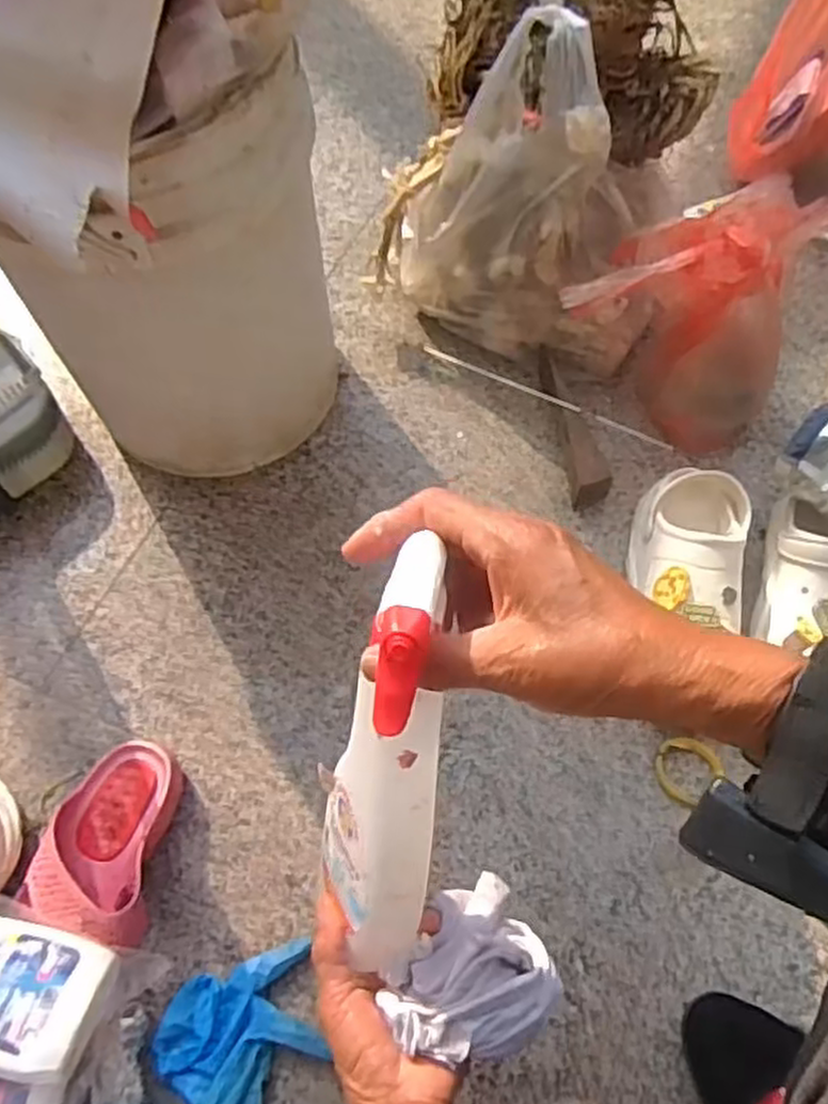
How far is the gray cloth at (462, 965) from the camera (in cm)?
49.3
